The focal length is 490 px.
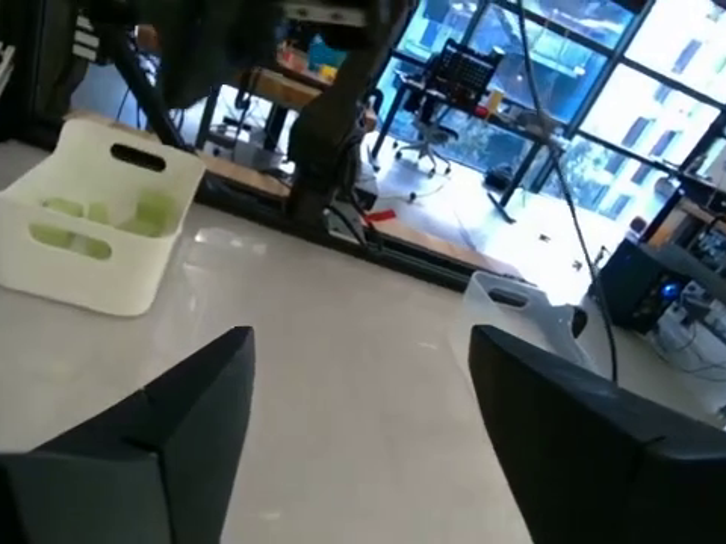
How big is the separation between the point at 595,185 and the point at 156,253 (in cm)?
491.3

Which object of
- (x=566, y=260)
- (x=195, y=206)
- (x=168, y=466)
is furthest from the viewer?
(x=566, y=260)

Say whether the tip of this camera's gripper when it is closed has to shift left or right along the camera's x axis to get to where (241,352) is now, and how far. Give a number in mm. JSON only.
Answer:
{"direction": "left", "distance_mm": 25}

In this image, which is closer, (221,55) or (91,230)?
(221,55)

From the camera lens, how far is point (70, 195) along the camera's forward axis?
1.479 ft

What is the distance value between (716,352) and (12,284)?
3801 millimetres

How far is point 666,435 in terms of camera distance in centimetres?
6.4

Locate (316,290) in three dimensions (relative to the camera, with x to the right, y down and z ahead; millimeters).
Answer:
(-51, 20, 531)

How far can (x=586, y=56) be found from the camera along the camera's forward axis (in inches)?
165.10

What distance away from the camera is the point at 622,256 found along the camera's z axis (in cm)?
337.9

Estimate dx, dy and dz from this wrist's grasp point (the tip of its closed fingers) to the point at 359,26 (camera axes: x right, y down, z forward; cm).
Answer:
(-0.5, -16.4, 18.2)

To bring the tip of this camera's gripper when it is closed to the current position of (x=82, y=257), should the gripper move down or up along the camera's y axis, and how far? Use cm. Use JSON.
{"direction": "up", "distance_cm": 2.8}

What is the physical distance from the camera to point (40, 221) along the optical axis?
0.317 meters

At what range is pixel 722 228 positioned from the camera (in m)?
3.186

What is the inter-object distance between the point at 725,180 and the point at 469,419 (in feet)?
13.194

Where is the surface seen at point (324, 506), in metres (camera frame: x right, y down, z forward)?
(-0.025, 0.150, 0.313)

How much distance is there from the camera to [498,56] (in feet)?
12.063

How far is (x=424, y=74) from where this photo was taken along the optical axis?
3.733m

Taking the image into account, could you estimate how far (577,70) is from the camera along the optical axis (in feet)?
13.917

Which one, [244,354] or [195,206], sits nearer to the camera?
[244,354]

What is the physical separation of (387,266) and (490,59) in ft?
11.489

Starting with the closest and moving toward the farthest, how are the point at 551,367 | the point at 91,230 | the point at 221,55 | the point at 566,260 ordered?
the point at 551,367 → the point at 221,55 → the point at 91,230 → the point at 566,260

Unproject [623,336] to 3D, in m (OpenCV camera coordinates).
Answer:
(1.596, 0.394, 3.129)

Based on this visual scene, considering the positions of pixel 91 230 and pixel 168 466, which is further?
pixel 91 230

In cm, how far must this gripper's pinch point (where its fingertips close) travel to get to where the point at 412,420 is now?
32.7

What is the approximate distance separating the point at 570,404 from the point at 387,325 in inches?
18.05

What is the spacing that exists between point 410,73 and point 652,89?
211.8 cm
